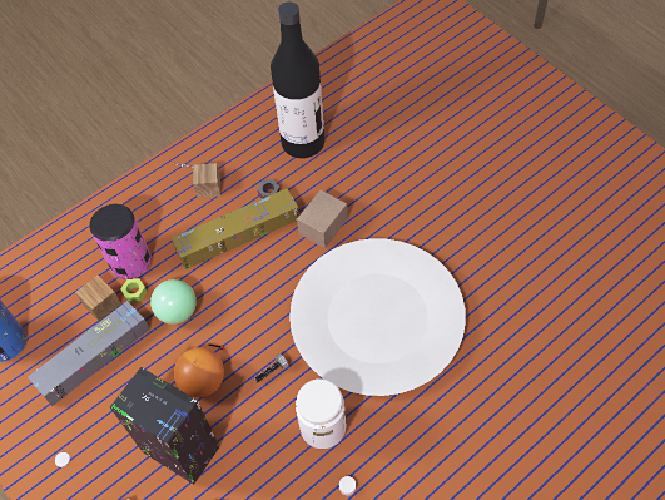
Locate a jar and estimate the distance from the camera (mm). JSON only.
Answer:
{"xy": [321, 414], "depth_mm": 1093}

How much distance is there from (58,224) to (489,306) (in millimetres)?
710

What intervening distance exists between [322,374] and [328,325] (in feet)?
0.284

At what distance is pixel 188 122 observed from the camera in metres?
2.614

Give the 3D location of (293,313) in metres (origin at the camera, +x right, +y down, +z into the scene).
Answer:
(-0.058, 0.096, 1.272)

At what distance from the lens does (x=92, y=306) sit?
1.265 m

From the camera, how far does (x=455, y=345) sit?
4.050ft

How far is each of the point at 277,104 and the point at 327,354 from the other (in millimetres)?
411

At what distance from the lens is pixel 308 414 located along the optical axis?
3.589 ft

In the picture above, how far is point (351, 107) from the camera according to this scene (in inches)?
59.15

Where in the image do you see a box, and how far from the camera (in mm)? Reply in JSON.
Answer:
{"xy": [89, 352], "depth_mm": 1229}

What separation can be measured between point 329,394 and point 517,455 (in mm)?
283

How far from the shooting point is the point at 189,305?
1.254 m

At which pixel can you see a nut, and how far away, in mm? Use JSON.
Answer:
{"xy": [130, 286], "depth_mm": 1319}

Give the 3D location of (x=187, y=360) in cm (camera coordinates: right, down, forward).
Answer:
(-20.4, 15.5, 119.0)

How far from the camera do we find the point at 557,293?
1.292 meters

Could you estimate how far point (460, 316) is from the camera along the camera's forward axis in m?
1.259
